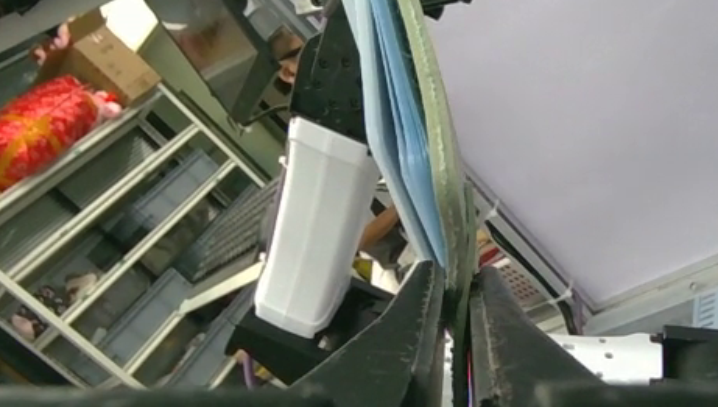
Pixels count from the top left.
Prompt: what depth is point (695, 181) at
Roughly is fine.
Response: 69 cm

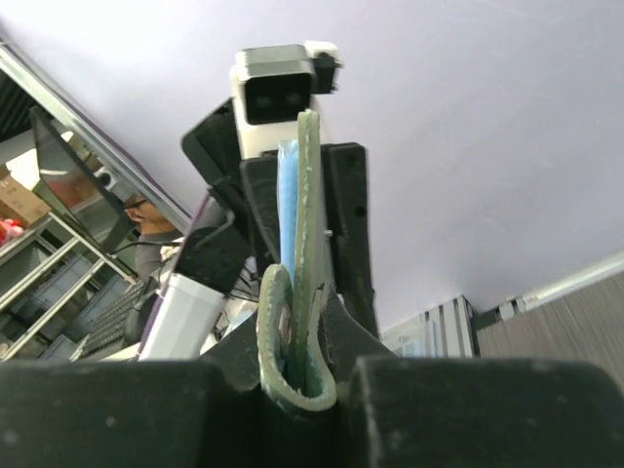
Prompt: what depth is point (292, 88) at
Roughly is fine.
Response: 24 cm

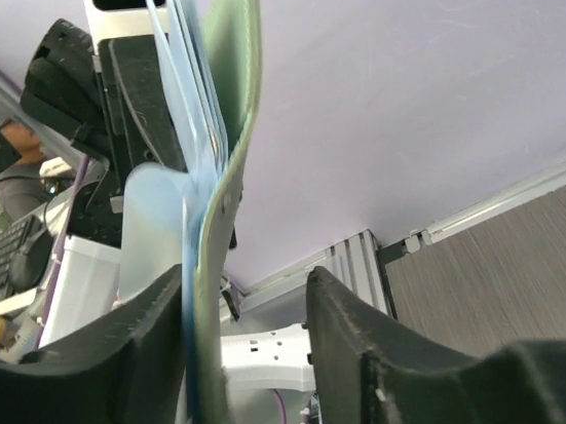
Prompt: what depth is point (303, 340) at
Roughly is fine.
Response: 49 cm

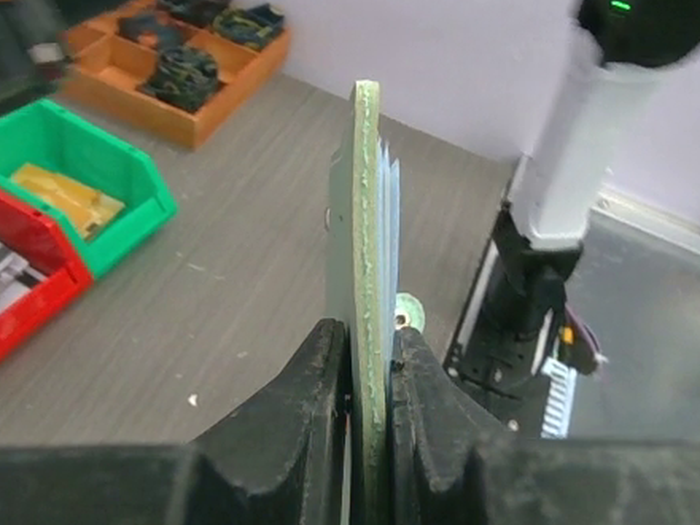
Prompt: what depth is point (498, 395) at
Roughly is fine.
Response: 67 cm

